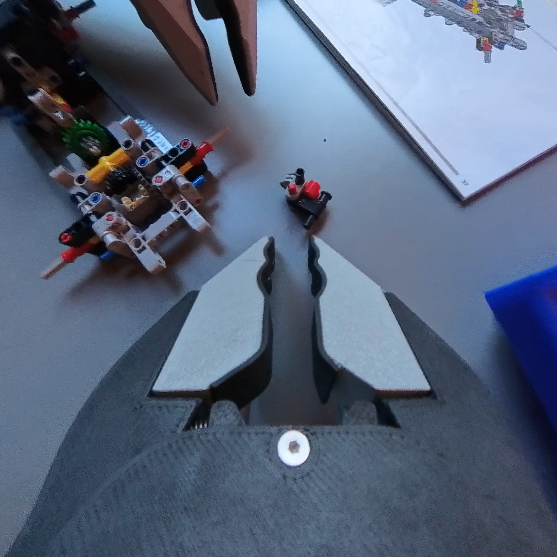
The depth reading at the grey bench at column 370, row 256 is 0.149 m.
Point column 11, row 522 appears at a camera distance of 0.146 m.
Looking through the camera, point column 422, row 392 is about 0.063 m away.
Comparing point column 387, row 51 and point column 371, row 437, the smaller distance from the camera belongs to point column 371, row 437.
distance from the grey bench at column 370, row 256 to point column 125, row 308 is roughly 0.145 m
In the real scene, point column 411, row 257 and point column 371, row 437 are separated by 0.119 m, point to point.
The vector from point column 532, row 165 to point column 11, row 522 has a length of 0.339 m.
